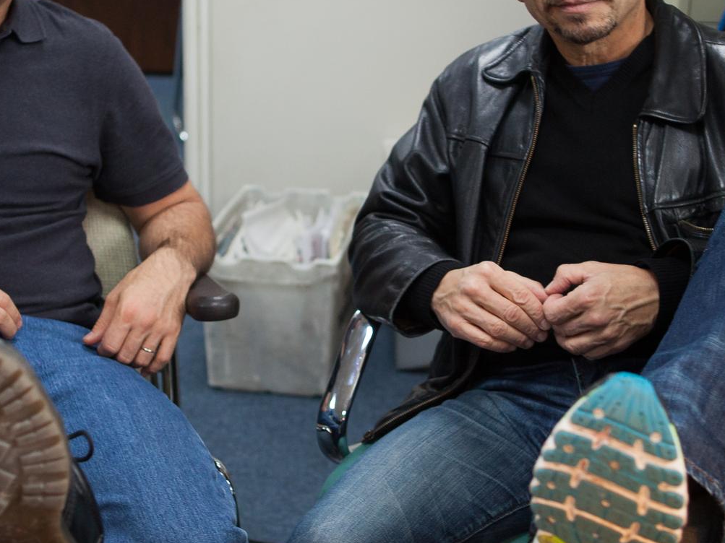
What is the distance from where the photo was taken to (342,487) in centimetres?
156

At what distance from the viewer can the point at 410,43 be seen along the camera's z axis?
3.25m

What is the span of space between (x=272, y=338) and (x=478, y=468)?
133 centimetres

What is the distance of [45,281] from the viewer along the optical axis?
5.83ft

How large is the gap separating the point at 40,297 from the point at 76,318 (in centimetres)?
6

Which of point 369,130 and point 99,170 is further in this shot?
point 369,130

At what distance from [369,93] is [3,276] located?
1.71 m

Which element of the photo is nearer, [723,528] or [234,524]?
[723,528]

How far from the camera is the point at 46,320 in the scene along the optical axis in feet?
5.70

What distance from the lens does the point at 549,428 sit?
5.42ft

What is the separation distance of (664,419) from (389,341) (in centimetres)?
216

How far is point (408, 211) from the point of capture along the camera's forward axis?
184cm

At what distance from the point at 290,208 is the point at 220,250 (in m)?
0.31

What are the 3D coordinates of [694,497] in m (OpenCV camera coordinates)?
(0.30, 0.21, 1.17)

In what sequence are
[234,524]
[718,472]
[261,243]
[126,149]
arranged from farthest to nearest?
[261,243] → [126,149] → [234,524] → [718,472]

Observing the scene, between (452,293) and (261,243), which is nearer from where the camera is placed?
(452,293)

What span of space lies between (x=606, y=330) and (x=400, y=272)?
0.96 ft

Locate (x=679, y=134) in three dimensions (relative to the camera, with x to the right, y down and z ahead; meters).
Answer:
(0.42, -0.18, 1.70)

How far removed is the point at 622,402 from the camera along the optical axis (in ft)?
3.49

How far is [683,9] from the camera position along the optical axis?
108 inches

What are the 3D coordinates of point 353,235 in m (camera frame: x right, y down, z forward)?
(-0.01, -0.06, 1.88)

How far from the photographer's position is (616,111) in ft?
5.73

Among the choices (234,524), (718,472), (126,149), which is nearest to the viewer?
(718,472)
